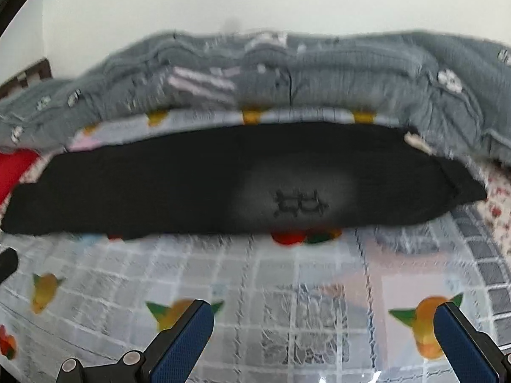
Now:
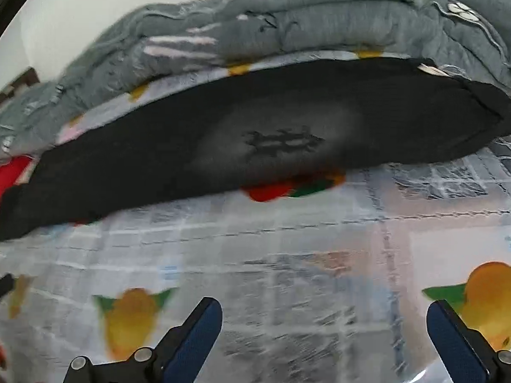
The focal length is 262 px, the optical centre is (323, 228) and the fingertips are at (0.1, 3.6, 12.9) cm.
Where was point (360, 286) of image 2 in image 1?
[350, 306]
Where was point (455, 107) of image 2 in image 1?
[426, 182]
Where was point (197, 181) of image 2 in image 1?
[233, 223]
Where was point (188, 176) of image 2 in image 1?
[227, 219]
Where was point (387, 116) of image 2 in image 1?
[374, 189]
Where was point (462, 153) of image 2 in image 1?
[427, 218]
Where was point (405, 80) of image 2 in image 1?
[392, 156]
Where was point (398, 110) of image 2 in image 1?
[383, 184]
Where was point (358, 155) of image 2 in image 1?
[351, 218]
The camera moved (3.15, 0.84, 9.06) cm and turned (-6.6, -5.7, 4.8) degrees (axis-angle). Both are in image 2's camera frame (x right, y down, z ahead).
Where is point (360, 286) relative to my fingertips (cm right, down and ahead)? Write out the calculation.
Match in image 1: (350, 306)
Lens distortion: small
Without the rotation = (350, 306) rotated by (6.6, 5.7, -4.8) degrees = (381, 272)
Parallax in x = 381 - 360 = 21 px
Pixels from centre = 381 - 323 = 58 px
Depth = (focal length × move right - pixels from centre × move ahead) / parallax = (262 × 3.15 - 58 × 9.06) / 21 = (825.3 - 525.48) / 21 = 299.82 / 21 = 14.3 cm
Right of the camera = (x - centre x) × depth / focal length = (360 - 323) × 14.3 / 262 = 2.0 cm
Down from the camera = (y - centre y) × depth / focal length = (286 - 228) × 14.3 / 262 = 3.2 cm
From the fingertips = (right, down, depth) - fingertips = (2.0, 3.2, 14.3) - (0.1, 3.6, 12.9) = (1.9, -0.4, 1.4) cm
If I closed now, would that point be between the fingertips? maybe
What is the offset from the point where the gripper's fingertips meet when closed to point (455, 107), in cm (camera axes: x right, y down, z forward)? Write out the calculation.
Match in image 1: (426, 182)
Lens distortion: too large to triangulate
Depth by eye ≈ 21.0 cm
Right of the camera ≈ 12.7 cm
Down from the camera ≈ -11.7 cm
From the fingertips = (right, down, depth) - fingertips = (12.7, -11.7, 21.0) - (0.1, 3.6, 12.9) = (12.6, -15.3, 8.1) cm
If I closed now, would that point be between the fingertips? no
